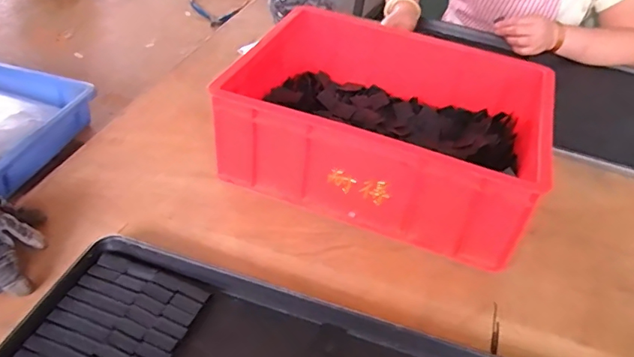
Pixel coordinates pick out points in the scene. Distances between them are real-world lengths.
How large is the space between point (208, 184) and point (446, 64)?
40.6 cm

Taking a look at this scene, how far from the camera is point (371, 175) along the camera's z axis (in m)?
0.610

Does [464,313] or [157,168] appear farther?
[157,168]

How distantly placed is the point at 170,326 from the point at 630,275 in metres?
0.559

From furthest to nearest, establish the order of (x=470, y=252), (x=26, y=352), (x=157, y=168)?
(x=157, y=168) → (x=470, y=252) → (x=26, y=352)

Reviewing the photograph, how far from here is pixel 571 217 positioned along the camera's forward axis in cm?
72.7

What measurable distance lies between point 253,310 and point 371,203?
190mm

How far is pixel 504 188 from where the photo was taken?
552 millimetres

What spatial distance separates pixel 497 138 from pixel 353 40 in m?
0.273

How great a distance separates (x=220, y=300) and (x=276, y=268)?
0.081 m

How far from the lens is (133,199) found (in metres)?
0.656

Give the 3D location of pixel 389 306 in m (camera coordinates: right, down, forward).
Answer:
(0.080, 0.141, 0.577)

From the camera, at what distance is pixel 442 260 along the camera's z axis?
63.2 centimetres

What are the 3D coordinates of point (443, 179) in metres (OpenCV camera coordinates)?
(0.142, 0.001, 0.572)

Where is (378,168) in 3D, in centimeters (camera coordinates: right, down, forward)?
(7.2, -1.2, 59.9)

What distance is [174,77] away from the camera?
88.2 centimetres

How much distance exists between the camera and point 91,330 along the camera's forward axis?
1.666ft

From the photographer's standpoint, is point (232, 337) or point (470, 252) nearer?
point (232, 337)

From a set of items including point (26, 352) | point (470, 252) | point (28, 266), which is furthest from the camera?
point (470, 252)

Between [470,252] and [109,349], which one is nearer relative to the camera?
[109,349]

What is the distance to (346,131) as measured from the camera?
1.898 ft

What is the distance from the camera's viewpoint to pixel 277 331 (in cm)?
53.4

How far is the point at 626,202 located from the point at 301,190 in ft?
1.610
